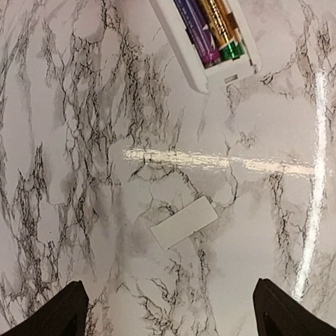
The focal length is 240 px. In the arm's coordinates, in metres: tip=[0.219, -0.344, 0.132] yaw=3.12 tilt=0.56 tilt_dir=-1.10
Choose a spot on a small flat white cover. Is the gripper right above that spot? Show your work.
Small flat white cover: at (184, 221)
Where the gripper would land: (207, 238)
Gap right in the picture ≈ -0.021 m
Gap up in the picture ≈ 0.017 m
Picture right, in the arm's axes = (cos(yaw), sin(yaw)) = (cos(3.12), sin(3.12)) = (-1.000, 0.022)
Picture up, in the arm's axes = (-sin(yaw), cos(yaw)) = (-0.022, -1.000)
Move = gap right × picture right + gap up × picture up = -0.021 × (-1.000, 0.022) + 0.017 × (-0.022, -1.000) = (0.021, -0.017) m
Goal = tip + move = (0.219, -0.344) + (0.021, -0.017) = (0.240, -0.361) m
Distance to move = √(0.021² + (-0.017)²) = 0.027 m
Lined up (within 0.02 m)? 0.027 ≥ 0.02, so no
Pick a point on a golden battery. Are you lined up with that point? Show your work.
Golden battery: at (219, 23)
Where the gripper would land: (207, 238)
Gap right in the picture ≈ 0.026 m
Gap up in the picture ≈ 0.118 m
Picture right, in the arm's axes = (cos(yaw), sin(yaw)) = (cos(3.12), sin(3.12)) = (-1.000, 0.022)
Picture up, in the arm's axes = (-sin(yaw), cos(yaw)) = (-0.022, -1.000)
Move = gap right × picture right + gap up × picture up = 0.026 × (-1.000, 0.022) + 0.118 × (-0.022, -1.000) = (-0.029, -0.117) m
Goal = tip + move = (0.219, -0.344) + (-0.029, -0.117) = (0.190, -0.461) m
Distance to move = √((-0.029)² + (-0.117)²) = 0.121 m
Lined up (within 0.02 m)? 0.121 ≥ 0.02, so no
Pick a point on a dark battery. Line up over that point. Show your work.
Dark battery: at (191, 29)
Where the gripper would land: (207, 238)
Gap right in the picture ≈ 0.015 m (measured parallel to the ground, though from here the point appears left of the landing spot)
Gap up in the picture ≈ 0.113 m
Picture right, in the arm's axes = (cos(yaw), sin(yaw)) = (cos(3.12), sin(3.12)) = (-1.000, 0.022)
Picture up, in the arm's axes = (-sin(yaw), cos(yaw)) = (-0.022, -1.000)
Move = gap right × picture right + gap up × picture up = 0.015 × (-1.000, 0.022) + 0.113 × (-0.022, -1.000) = (-0.017, -0.113) m
Goal = tip + move = (0.219, -0.344) + (-0.017, -0.113) = (0.202, -0.457) m
Distance to move = √((-0.017)² + (-0.113)²) = 0.114 m
Already lined up (within 0.02 m)? 0.114 ≥ 0.02, so no
